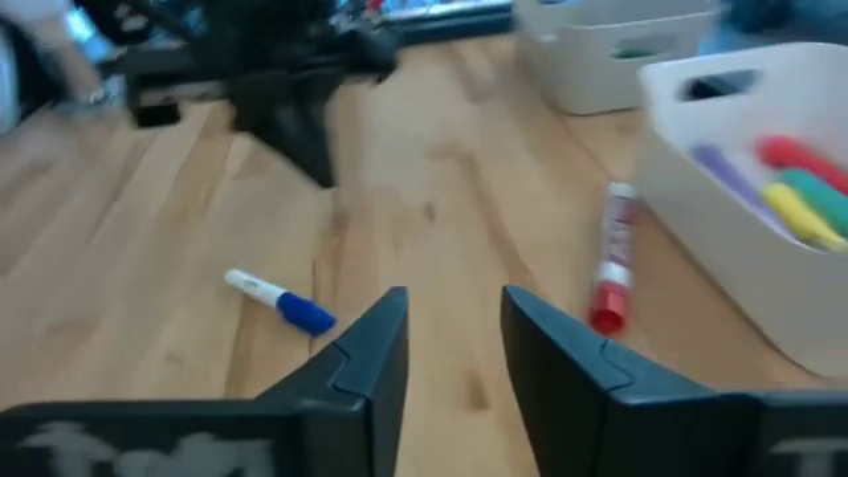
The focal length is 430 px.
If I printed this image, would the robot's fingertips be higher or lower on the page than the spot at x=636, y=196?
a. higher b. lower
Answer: b.
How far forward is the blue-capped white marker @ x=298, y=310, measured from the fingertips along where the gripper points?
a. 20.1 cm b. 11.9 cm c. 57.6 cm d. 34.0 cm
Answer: b.
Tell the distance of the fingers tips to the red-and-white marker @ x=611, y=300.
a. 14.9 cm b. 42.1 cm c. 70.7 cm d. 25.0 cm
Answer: a.
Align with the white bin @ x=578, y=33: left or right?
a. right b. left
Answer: a.
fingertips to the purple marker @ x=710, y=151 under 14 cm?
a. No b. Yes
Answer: a.
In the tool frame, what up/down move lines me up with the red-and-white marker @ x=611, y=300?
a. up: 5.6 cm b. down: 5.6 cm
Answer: b.
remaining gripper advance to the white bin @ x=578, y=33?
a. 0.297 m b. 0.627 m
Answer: a.
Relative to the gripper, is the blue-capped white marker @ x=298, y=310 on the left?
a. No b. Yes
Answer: b.
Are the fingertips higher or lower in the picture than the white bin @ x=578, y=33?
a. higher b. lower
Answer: b.
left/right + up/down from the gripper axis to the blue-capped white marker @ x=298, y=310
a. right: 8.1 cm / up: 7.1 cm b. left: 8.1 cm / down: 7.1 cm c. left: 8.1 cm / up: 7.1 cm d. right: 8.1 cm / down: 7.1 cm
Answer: b.
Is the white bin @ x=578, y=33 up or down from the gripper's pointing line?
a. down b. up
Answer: b.
